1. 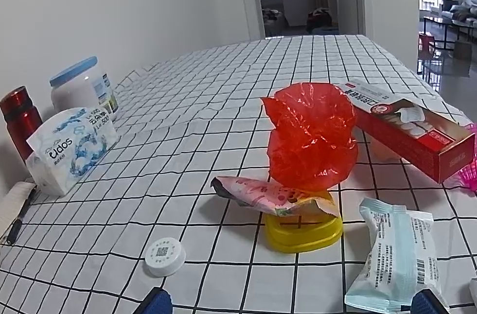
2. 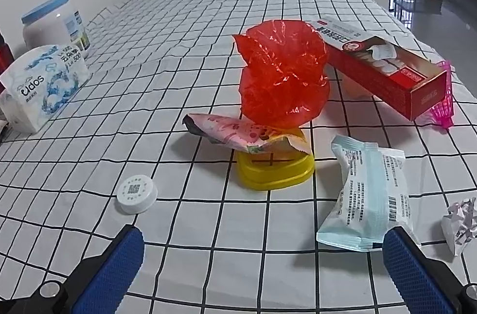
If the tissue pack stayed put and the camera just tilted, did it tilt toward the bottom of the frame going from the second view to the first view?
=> no
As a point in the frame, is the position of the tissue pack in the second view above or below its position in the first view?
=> above
